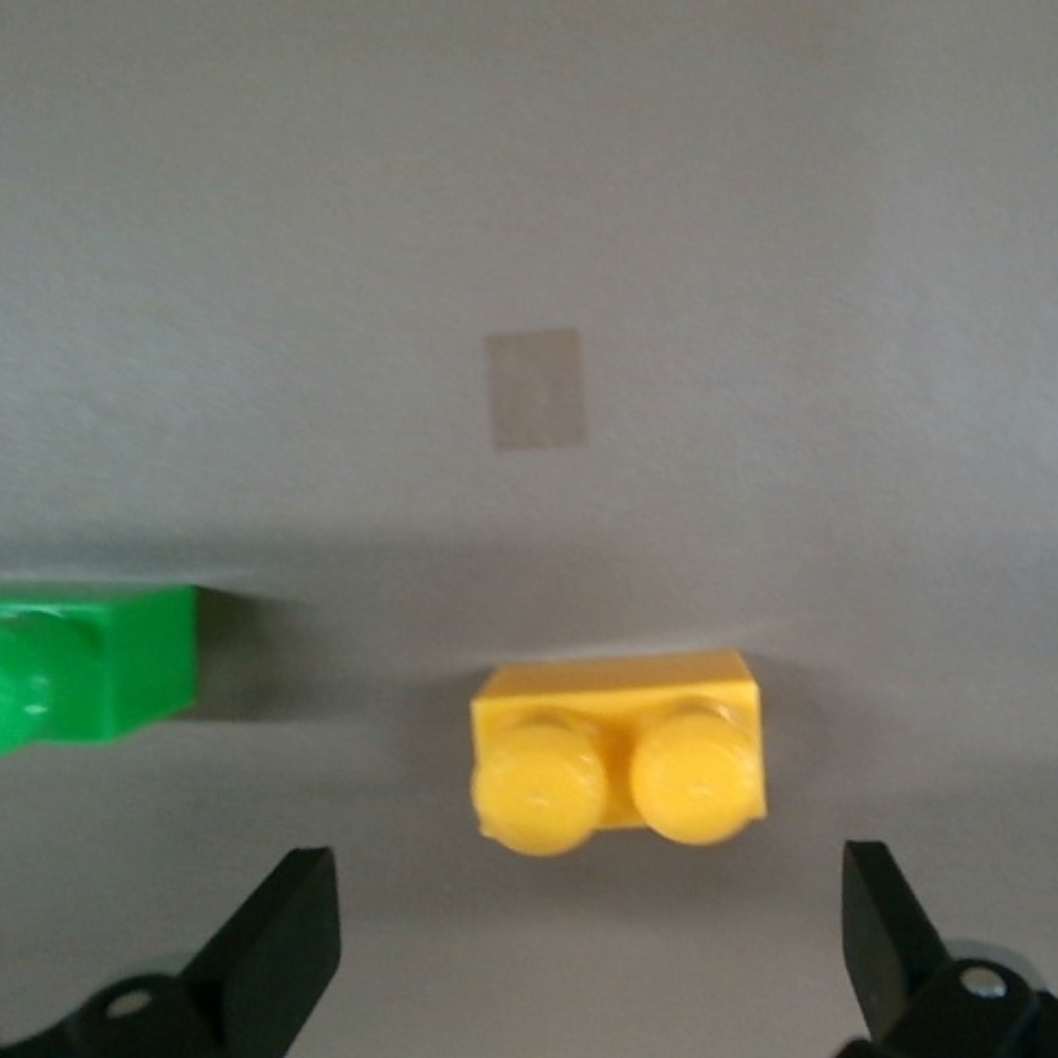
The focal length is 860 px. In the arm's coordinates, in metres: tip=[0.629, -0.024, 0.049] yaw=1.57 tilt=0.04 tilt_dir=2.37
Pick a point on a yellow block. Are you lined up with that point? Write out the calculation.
Yellow block: at (609, 743)
Where the gripper would land: (596, 847)
Error right in the image: about 0.002 m
Error up in the image: about 0.017 m
Image right, in the arm's axes = (cos(yaw), sin(yaw)) = (cos(1.57), sin(1.57)) = (0.001, 1.000)
Image up, in the arm's axes = (-sin(yaw), cos(yaw)) = (-1.000, 0.001)
Move = error right * image right + error up * image up = 0.002 * (0.001, 1.000) + 0.017 * (-1.000, 0.001) = (-0.017, 0.002) m
Target = tip + move = (0.629, -0.024) + (-0.017, 0.002) = (0.612, -0.022) m
Distance to move = sqrt((-0.017)^2 + 0.002^2) = 0.017 m
Lined up (within 0.02 m)? 0.017 < 0.02, so yes
